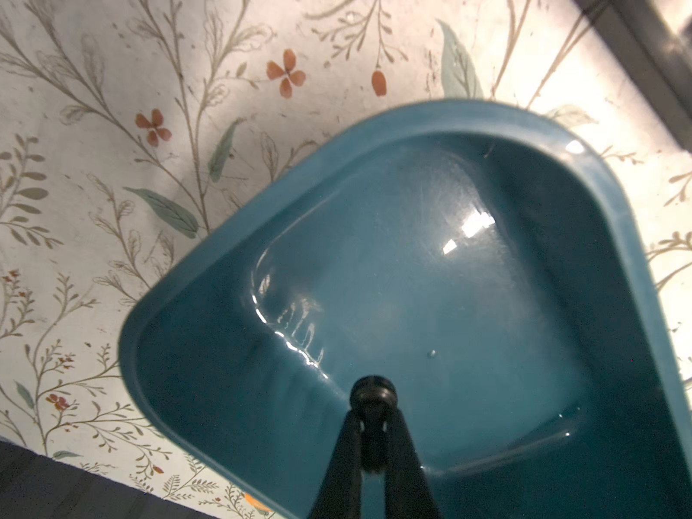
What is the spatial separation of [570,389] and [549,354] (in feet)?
0.118

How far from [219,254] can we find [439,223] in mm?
93

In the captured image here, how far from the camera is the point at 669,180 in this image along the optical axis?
11.2 cm

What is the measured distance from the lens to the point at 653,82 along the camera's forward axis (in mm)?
91

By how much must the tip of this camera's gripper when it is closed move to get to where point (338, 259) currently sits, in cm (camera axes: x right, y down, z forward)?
(-1.1, -5.1, 5.4)

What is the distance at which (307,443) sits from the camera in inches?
6.53

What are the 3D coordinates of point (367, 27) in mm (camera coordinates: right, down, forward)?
(8, -78, 104)

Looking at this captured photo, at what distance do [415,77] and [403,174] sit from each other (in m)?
0.034

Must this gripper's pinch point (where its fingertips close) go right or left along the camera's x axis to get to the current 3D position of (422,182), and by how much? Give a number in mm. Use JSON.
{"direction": "right", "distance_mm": 26}

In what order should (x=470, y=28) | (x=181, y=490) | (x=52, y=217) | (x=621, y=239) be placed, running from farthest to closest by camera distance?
1. (x=181, y=490)
2. (x=52, y=217)
3. (x=470, y=28)
4. (x=621, y=239)

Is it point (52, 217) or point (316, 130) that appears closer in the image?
point (316, 130)

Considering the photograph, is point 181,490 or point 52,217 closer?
point 52,217

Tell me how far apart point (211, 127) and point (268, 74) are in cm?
3.3

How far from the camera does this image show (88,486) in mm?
313

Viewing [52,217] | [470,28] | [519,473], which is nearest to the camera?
[470,28]

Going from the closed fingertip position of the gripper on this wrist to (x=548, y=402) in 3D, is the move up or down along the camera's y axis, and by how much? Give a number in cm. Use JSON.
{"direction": "down", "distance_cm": 3.6}

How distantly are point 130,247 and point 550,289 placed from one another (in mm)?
215

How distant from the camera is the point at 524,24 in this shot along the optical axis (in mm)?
96

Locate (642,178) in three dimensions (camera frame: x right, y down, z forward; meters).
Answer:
(0.127, -0.032, 0.113)

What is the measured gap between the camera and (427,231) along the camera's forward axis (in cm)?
13.4

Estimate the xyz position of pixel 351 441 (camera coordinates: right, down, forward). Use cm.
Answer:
(0.2, 4.6, 7.8)

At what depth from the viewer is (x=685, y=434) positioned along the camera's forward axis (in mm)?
88

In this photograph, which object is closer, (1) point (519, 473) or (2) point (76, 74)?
(2) point (76, 74)

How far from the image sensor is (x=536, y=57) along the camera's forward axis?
0.100 meters

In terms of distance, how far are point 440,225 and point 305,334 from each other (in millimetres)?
95

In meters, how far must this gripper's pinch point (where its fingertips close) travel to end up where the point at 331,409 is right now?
0.103

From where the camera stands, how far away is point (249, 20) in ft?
0.357
